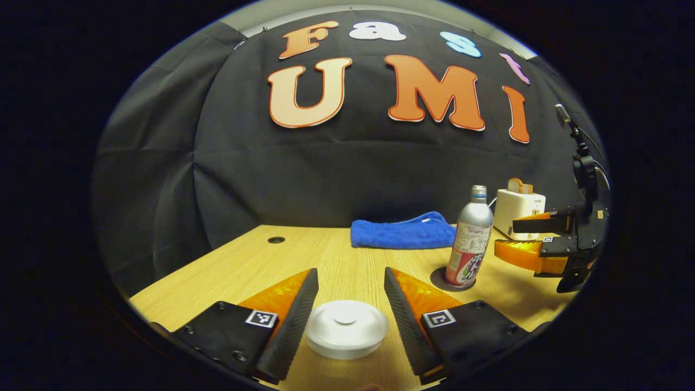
How far away from the viewer does the spot at (x=307, y=265) sit? Roughly is fine.

36 centimetres

please estimate depth for the spot at (x=451, y=270)
Roughly is fine.

24 centimetres

Which is nearest the camera out of the spot at (x=288, y=121) and the spot at (x=271, y=296)?

the spot at (x=271, y=296)

Work out how far the spot at (x=357, y=228) is from the camera's viewpoint. Roughly is fine.

53 centimetres

Estimate depth: the spot at (x=234, y=100). Roughly is fine.

48 centimetres

